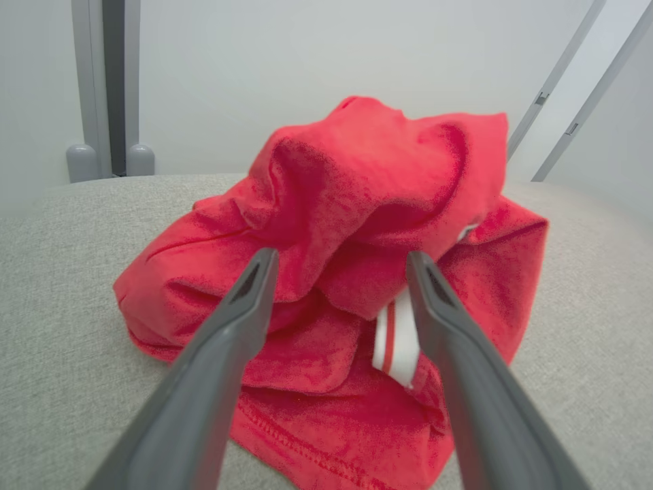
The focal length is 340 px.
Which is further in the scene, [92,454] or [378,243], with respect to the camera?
[92,454]

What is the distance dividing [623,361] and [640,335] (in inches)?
2.41

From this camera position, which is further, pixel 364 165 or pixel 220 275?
pixel 220 275

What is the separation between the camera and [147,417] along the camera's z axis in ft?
0.19

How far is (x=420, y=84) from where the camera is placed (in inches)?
29.29

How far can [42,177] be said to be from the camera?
50.2 centimetres

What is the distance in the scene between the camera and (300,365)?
14.0 cm

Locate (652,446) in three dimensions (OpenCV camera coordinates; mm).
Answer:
(196, 122, 180)

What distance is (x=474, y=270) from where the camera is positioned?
0.12m

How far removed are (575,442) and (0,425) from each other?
0.894 feet

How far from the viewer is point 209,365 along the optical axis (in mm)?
69

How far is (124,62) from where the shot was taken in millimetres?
463

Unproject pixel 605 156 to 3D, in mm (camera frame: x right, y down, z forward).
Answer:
(826, -262, 917)

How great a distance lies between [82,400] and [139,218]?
137 millimetres

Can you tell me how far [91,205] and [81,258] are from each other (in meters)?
0.06

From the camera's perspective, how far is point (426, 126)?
0.11m

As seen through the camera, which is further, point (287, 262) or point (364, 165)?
point (287, 262)

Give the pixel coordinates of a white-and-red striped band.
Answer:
(396, 333)
